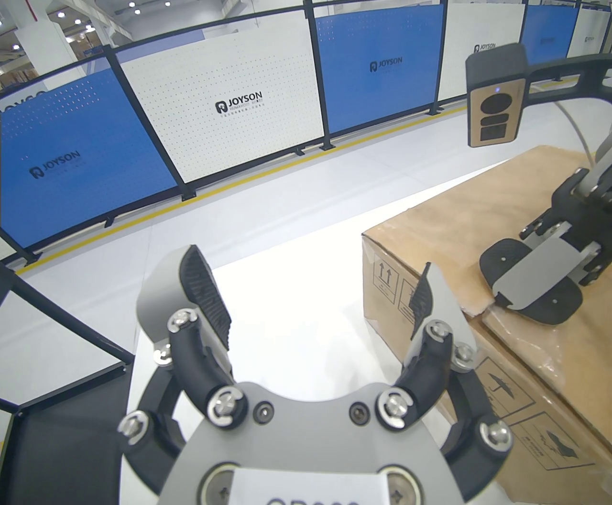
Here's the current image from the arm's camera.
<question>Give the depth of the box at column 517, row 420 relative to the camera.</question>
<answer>0.133 metres</answer>
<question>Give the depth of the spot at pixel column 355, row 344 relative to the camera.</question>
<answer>0.310 metres</answer>
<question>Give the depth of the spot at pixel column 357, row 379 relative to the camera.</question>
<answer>0.279 metres</answer>
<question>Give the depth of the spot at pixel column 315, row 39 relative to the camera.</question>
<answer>1.851 metres</answer>
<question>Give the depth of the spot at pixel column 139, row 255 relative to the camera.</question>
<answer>1.607 metres</answer>
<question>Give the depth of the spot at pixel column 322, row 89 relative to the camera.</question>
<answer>2.127 metres</answer>
